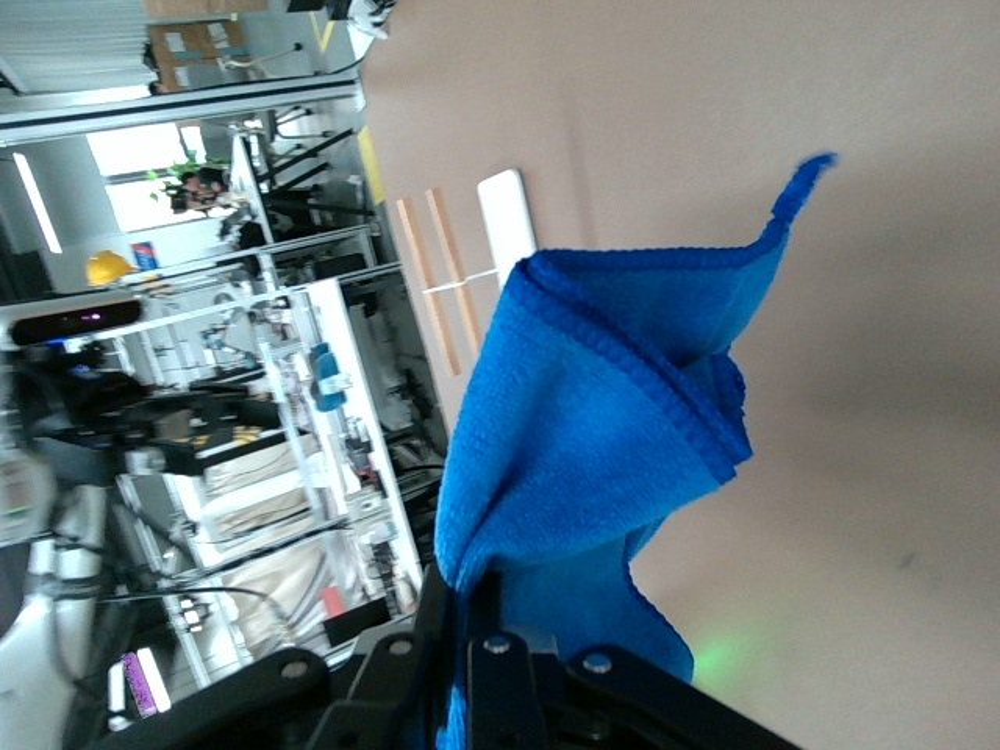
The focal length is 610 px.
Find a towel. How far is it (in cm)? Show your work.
Position in the image: (602, 453)
Edges: (483, 347), (743, 419)
Apparent span = sqrt((743 - 483)^2 + (419 - 347)^2) = 270 px
Physical span: about 6.0 cm
Distance = focal length * physical span / apparent span = 610 * 6.0 / 270 = 13.6 cm
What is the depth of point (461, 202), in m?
0.95
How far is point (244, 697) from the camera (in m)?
0.10
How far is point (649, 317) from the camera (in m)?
0.14
